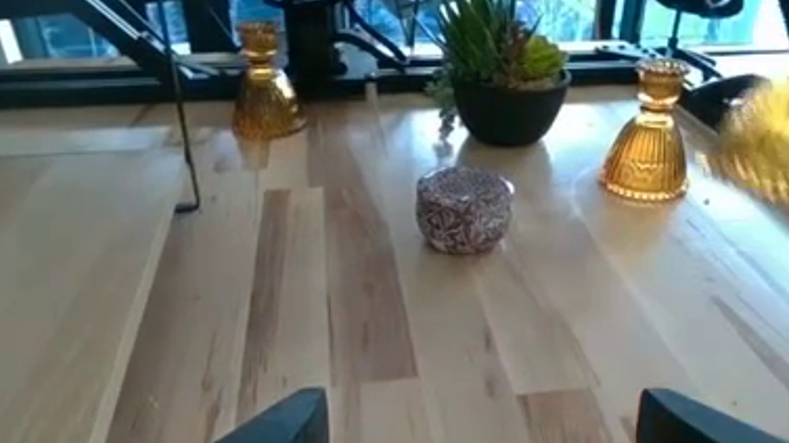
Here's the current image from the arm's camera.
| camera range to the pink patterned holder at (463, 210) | 16.5 in |
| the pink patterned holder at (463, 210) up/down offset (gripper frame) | 1.6 in down |
